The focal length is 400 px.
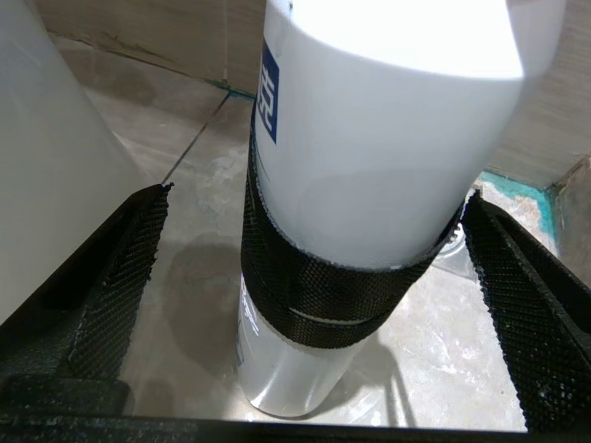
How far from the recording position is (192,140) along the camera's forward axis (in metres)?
0.352

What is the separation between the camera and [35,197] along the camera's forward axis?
0.162m

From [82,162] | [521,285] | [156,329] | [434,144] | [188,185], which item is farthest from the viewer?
[188,185]

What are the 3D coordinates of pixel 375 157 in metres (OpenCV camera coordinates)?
(0.013, -0.010, 0.065)

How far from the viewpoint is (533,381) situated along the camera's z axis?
8.6cm

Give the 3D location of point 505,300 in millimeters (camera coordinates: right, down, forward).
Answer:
(50, 19, 97)

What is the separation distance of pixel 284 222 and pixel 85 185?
15.2 centimetres

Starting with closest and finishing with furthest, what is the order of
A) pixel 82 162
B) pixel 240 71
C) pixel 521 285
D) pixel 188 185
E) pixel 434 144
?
1. pixel 434 144
2. pixel 521 285
3. pixel 82 162
4. pixel 188 185
5. pixel 240 71

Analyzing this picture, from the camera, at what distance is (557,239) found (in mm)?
345

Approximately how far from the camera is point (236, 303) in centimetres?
26.8

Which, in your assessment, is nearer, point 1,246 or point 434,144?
point 434,144

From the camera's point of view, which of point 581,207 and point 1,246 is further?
point 581,207

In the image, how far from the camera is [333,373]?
0.523 ft

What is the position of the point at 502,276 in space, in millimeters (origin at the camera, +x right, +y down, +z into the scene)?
(51, 13, 99)

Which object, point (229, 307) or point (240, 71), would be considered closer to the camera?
point (229, 307)

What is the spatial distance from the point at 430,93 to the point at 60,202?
0.584ft

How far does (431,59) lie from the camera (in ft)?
0.176

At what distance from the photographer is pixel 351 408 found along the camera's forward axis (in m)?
0.241

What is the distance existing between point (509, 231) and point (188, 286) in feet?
0.703

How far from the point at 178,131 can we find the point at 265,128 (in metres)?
0.302

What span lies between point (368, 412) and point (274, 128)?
21.9 cm

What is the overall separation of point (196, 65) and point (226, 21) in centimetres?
6.0

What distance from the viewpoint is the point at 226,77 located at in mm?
391
